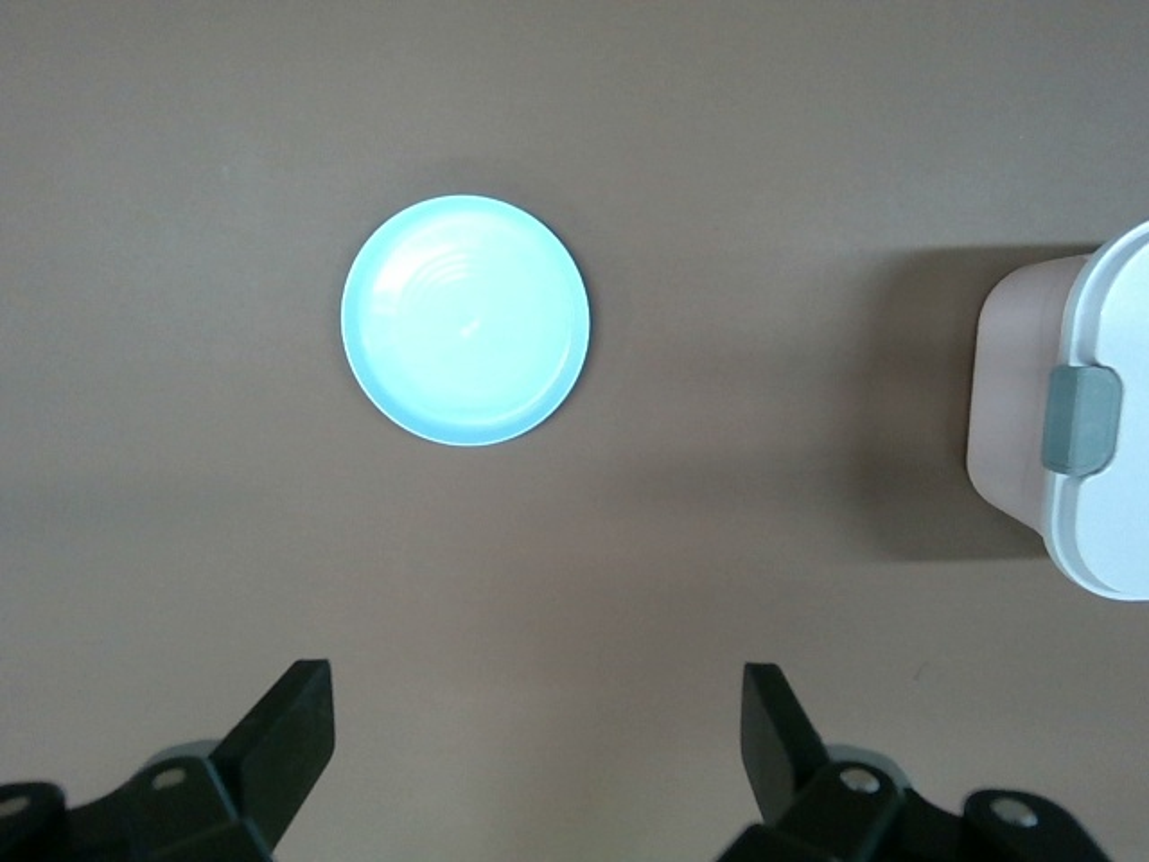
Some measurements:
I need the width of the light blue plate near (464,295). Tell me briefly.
Best guess: 0.185 m.

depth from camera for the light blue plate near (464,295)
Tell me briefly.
Somewhere near 0.527 m.

